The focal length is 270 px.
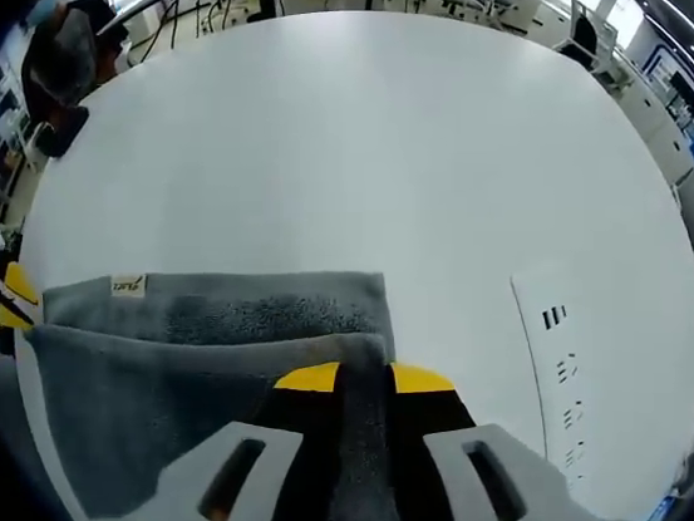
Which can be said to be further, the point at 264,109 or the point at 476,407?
the point at 264,109

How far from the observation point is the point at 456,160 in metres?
0.18

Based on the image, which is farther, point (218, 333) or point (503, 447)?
point (218, 333)

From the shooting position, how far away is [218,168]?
17.1cm

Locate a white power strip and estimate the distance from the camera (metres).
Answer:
(557, 368), 0.129 metres

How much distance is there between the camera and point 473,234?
0.16 m

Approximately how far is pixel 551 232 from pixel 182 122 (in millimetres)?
337

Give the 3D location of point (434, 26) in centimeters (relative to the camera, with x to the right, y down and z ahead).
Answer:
(13.7, -36.5, 27.7)

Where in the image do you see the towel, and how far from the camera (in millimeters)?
(193, 393), 116 millimeters

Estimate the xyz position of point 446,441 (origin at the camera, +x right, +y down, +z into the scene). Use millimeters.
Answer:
(27, 51, 58)

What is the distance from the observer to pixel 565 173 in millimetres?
184

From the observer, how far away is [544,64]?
0.28 m

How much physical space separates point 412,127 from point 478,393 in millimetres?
197

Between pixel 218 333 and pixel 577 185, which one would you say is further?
pixel 577 185

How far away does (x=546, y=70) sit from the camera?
267 millimetres

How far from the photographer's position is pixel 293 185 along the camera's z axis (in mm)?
167

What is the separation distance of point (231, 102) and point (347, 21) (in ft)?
0.77

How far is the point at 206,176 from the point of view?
0.17 metres

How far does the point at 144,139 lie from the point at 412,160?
0.25 metres
